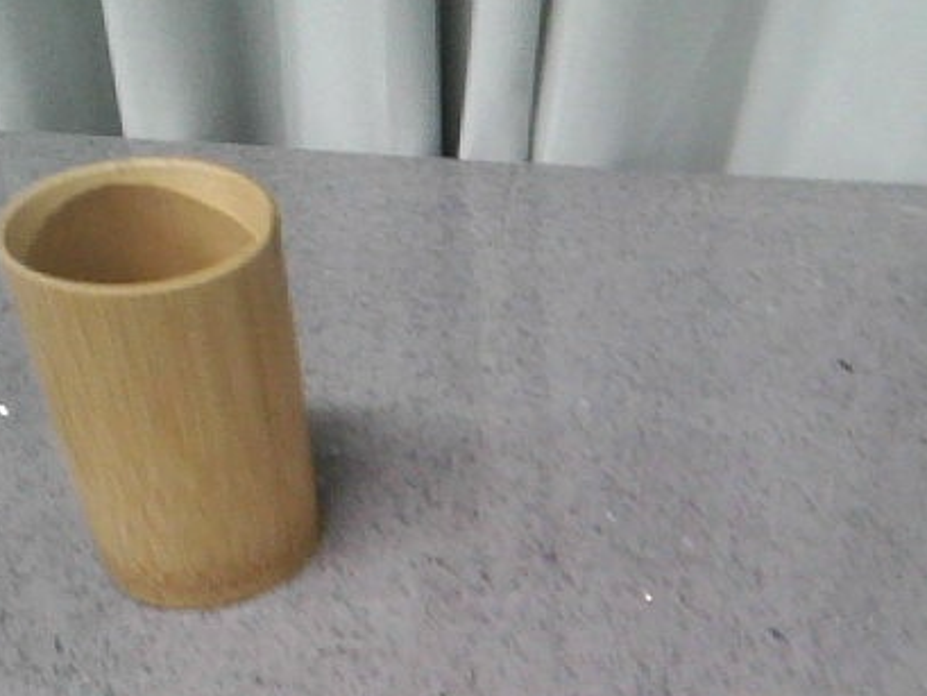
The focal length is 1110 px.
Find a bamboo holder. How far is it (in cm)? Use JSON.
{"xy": [148, 323], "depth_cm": 29.6}
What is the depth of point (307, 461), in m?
0.379
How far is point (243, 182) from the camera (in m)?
0.338
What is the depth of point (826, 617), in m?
0.388
